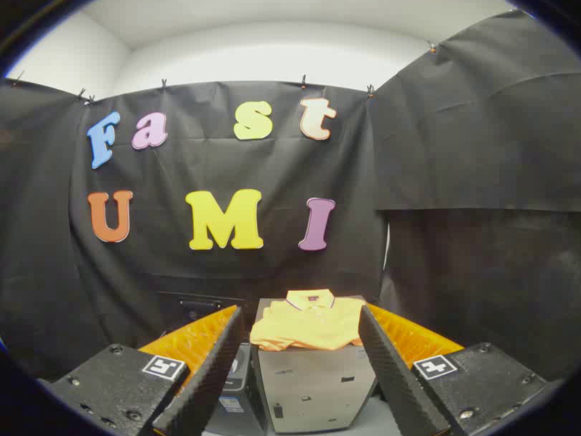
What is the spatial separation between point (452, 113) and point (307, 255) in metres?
0.951

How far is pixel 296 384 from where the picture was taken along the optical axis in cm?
50.1

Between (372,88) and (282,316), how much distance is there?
1409 mm

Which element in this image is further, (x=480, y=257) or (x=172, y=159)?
(x=172, y=159)

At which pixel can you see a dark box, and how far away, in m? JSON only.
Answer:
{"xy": [197, 309], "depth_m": 0.739}

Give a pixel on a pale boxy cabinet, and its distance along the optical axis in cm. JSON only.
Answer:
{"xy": [314, 388], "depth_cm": 50.0}

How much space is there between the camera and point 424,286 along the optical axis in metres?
0.800

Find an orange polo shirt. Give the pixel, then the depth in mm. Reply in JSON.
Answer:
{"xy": [309, 323], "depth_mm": 577}

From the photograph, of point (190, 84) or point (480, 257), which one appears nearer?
point (480, 257)

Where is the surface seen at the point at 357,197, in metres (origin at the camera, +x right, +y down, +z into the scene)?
(0.332, -0.115, 1.119)

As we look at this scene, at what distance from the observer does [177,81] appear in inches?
38.60

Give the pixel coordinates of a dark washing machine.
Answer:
(237, 399)

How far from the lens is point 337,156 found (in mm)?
1118

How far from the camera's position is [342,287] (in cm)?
113.3

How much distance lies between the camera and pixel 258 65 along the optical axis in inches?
41.11

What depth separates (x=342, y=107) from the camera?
112.5 centimetres

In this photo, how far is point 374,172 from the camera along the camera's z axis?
1.118 meters

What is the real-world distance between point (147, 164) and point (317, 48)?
4.182 ft

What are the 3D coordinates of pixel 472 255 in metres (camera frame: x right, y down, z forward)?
(0.585, 0.141, 0.569)

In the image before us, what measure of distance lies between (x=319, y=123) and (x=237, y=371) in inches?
51.47
